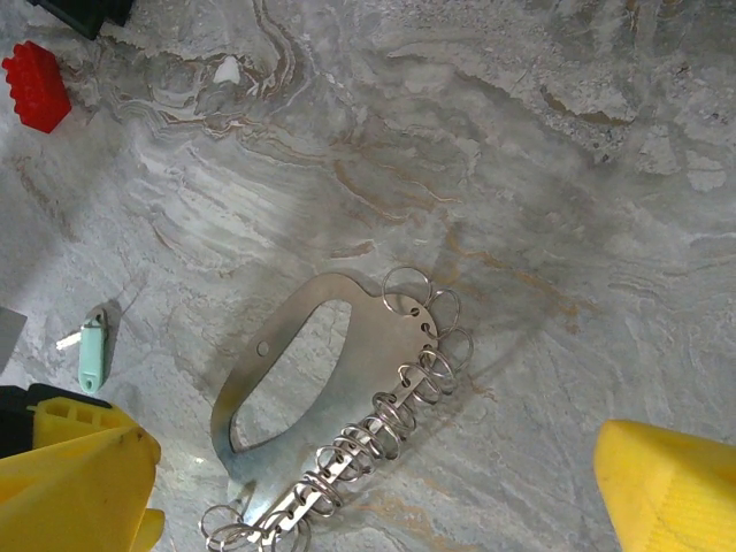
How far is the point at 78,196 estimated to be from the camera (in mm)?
326

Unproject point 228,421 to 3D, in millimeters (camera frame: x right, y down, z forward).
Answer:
(-77, 79, 245)

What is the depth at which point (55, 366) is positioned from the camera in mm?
314

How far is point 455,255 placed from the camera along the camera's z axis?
202mm

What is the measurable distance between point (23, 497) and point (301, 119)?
21.9 cm

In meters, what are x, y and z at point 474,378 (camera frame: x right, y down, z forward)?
(0.045, 0.044, 0.193)

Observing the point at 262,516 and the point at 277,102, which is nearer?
the point at 262,516

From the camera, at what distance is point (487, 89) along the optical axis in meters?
0.205

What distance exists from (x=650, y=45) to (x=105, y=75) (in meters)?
0.348

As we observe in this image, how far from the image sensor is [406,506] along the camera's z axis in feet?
0.651

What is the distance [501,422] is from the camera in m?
0.186

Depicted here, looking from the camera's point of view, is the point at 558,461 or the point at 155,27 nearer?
the point at 558,461

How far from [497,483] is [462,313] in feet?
0.234

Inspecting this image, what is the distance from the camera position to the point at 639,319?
169 mm

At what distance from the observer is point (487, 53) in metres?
0.208

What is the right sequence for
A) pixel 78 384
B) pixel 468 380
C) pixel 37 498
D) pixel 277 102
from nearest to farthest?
1. pixel 37 498
2. pixel 468 380
3. pixel 277 102
4. pixel 78 384

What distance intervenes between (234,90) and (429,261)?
0.167 m
